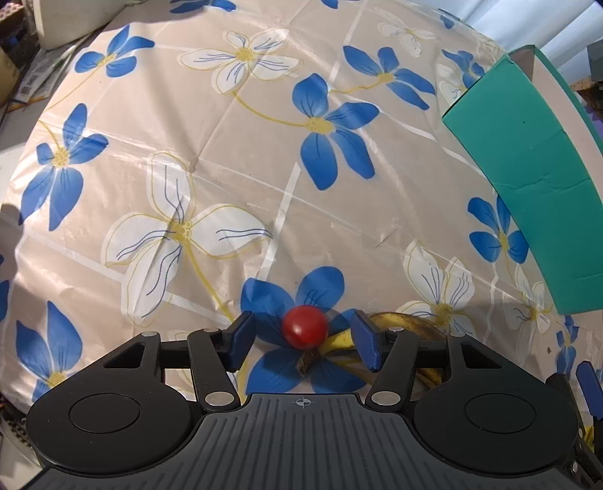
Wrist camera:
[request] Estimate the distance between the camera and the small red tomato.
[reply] Around 15.4 cm
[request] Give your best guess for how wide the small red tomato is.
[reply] Around 2.7 cm
